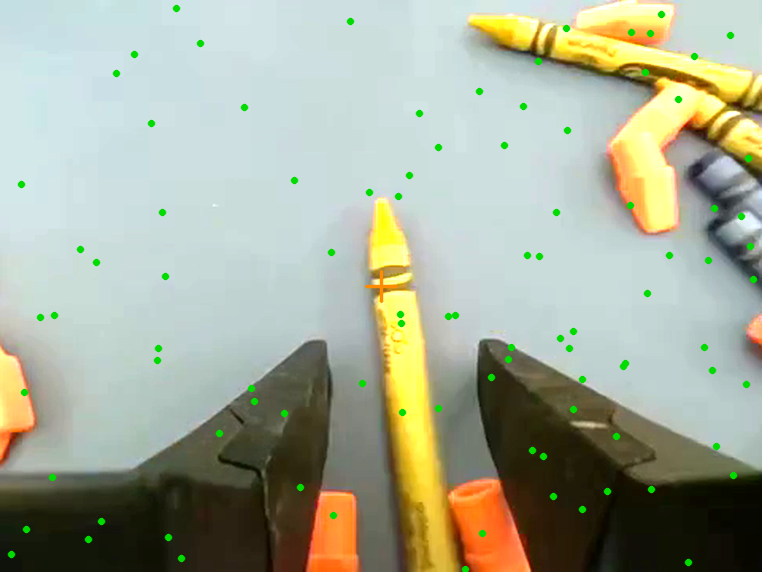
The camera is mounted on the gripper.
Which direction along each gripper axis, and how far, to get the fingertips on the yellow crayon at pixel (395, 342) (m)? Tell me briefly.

Travel 0.001 m to the left, 0.007 m up and 0.001 m forward.

